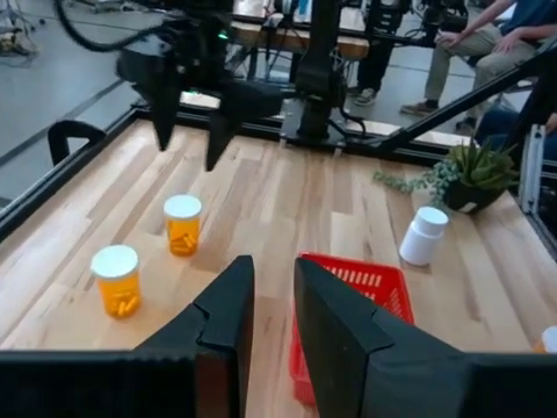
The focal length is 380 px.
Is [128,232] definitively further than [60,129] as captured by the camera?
No

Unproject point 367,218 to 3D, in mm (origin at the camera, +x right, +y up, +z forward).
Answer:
(133, -15, 587)

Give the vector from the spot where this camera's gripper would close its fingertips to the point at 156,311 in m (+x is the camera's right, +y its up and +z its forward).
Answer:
(-0.132, -0.091, 0.284)

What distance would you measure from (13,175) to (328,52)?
1977 mm

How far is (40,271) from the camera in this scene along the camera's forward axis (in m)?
0.411

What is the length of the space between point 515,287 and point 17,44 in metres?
4.386

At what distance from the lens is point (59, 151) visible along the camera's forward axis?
623mm

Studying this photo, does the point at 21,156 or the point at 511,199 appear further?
the point at 21,156

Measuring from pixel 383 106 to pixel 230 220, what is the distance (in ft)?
9.493

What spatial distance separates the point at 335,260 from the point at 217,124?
0.631 ft

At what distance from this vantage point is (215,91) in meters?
0.376

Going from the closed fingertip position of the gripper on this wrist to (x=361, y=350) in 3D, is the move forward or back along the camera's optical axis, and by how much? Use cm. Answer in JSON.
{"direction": "back", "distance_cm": 4.8}

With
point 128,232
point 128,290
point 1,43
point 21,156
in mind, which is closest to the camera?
point 128,290

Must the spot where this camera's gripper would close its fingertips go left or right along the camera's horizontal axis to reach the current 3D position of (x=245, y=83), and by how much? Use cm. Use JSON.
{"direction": "left", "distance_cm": 3.1}

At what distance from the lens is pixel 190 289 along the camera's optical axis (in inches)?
16.70

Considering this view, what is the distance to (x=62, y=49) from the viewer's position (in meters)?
3.658

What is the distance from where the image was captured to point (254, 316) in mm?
408

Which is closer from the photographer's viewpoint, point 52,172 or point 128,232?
point 128,232

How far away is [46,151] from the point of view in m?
2.135

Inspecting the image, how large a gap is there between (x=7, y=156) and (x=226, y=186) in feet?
6.823

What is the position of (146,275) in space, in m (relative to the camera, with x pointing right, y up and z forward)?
(-0.156, -0.079, 0.430)

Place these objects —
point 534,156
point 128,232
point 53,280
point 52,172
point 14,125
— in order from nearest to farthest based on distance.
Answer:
1. point 53,280
2. point 128,232
3. point 52,172
4. point 534,156
5. point 14,125

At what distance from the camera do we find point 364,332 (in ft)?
0.216

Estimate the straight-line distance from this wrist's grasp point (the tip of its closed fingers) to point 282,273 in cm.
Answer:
36.2

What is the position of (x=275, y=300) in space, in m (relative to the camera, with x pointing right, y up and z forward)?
(-0.004, -0.104, 0.431)

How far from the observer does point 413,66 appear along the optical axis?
3979 millimetres

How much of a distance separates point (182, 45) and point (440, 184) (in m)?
0.456
